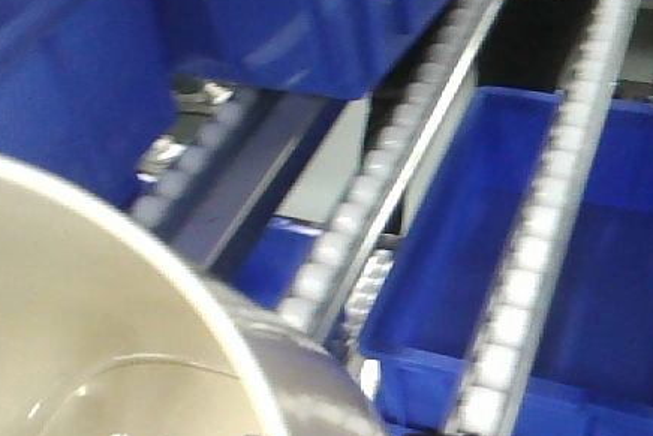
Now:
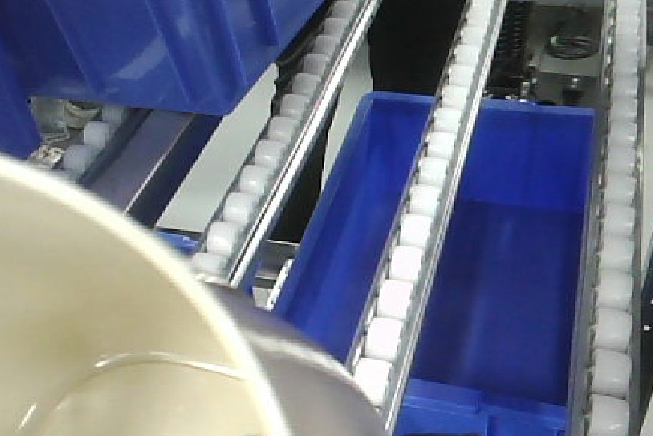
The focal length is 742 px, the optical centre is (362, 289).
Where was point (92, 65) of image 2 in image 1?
[234, 44]
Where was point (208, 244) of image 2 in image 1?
[335, 225]
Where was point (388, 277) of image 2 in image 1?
[513, 267]
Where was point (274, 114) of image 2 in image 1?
[399, 102]
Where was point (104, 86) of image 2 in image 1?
[240, 65]
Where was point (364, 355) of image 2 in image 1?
[488, 340]
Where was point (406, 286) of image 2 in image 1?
[532, 277]
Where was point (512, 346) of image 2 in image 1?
[612, 350]
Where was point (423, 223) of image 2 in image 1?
[549, 215]
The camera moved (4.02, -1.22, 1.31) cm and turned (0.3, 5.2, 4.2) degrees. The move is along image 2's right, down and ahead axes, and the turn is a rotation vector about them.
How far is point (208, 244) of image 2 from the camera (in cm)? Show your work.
In image 1: (335, 225)
Lens distortion: small
Corrected for the turn = (335, 225) rotated by (-0.3, -5.2, -4.2) degrees = (263, 233)
Shift in x = 263 - 208 = 55 px
Pixels from centre = 263 - 362 = -99 px
Depth = (focal length × move right - pixels from centre × move ahead) / shift = (742 × 4.02 - (-99) × 1.31) / 55 = (2982.84 - (-129.69)) / 55 = 3112.53 / 55 = 56.6 cm
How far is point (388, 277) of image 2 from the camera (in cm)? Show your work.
In image 1: (513, 267)
Lens distortion: small
Corrected for the turn = (513, 267) rotated by (-0.3, -5.2, -4.2) degrees = (442, 263)
Shift in x = 442 - 388 = 54 px
Pixels from centre = 442 - 362 = 80 px
Depth = (focal length × move right - pixels from centre × move ahead) / shift = (742 × 4.02 - 80 × 1.31) / 54 = (2982.84 - 104.8) / 54 = 2878.04 / 54 = 53.3 cm
